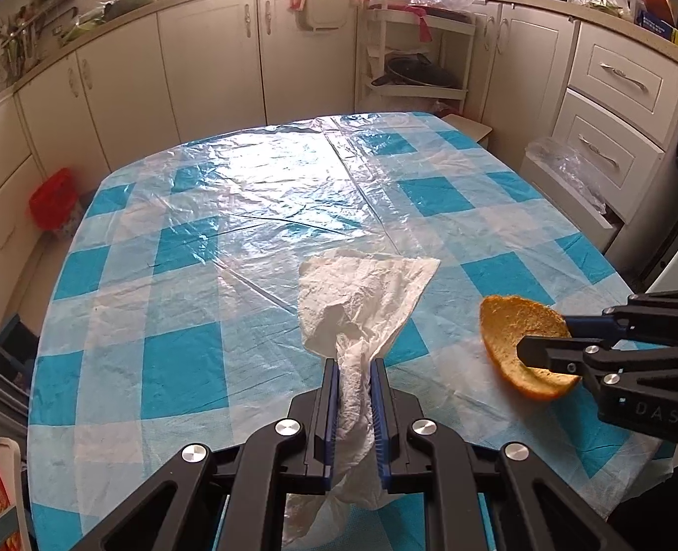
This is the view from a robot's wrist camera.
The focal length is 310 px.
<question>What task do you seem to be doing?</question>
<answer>Clearing things off a table</answer>
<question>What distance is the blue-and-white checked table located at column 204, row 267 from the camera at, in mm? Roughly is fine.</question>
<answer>206 mm</answer>
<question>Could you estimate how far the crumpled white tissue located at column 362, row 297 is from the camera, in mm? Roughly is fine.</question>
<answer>131 mm</answer>
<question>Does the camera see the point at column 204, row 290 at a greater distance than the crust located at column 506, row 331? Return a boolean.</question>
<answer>True</answer>
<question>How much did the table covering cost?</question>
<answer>Can't tell from the photo</answer>
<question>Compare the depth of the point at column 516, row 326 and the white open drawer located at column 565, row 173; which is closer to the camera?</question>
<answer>The point at column 516, row 326</answer>
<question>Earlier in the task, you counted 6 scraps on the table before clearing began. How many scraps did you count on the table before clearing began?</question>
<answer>I counted 6 scraps before clearing began.</answer>
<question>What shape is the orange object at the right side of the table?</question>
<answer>It is curved and hollow, like a shallow bowl.</answer>
